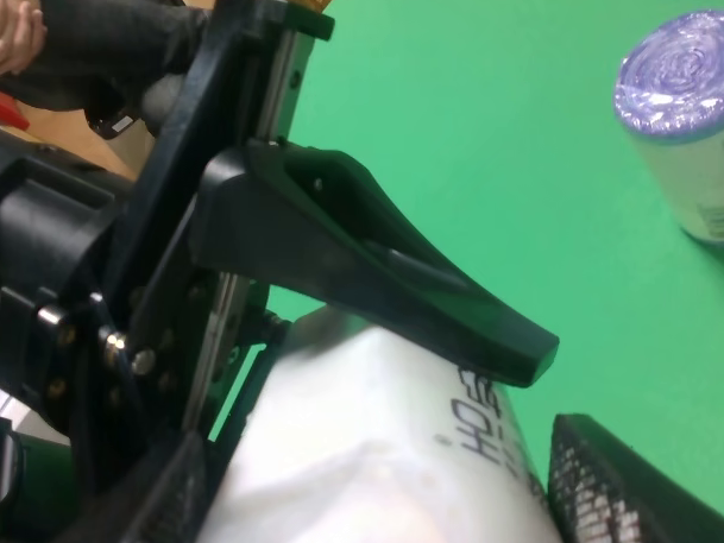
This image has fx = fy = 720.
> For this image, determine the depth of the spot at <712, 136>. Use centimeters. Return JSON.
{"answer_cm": 30.5}
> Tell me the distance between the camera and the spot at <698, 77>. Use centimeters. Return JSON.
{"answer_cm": 30.9}
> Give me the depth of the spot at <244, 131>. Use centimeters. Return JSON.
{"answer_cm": 16.2}
